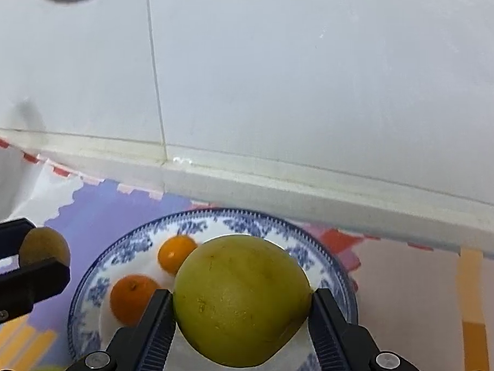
An arrow drawn on the photo from the big yellow-green fruit located at (x=241, y=296) to the orange located at (x=132, y=291) points which way horizontally, right or left? left
Suppose a calibration error shifted a marker from the big yellow-green fruit located at (x=241, y=296) to the orange located at (x=132, y=291). In which direction is the shift, left or right? left
Of the statements the big yellow-green fruit located at (x=241, y=296) is nearer or the orange located at (x=132, y=291) is nearer, regarding closeness to the lens, which one is an error? the orange is nearer
